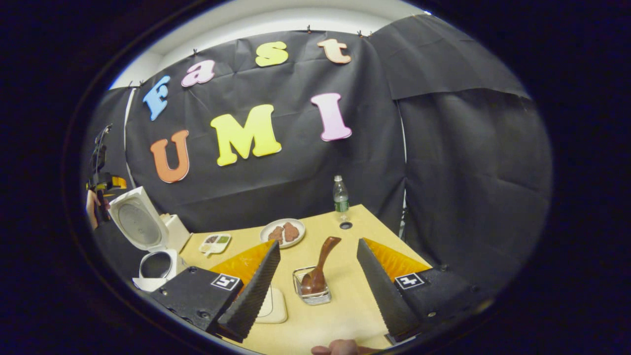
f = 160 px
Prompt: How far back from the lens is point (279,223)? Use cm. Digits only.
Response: 67.6

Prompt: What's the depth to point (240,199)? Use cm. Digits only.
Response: 74.8

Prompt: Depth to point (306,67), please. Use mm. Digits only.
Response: 706

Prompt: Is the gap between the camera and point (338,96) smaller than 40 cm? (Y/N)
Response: N.

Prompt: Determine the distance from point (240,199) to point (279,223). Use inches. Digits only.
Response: 10.2

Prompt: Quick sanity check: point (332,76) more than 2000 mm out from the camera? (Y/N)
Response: N.

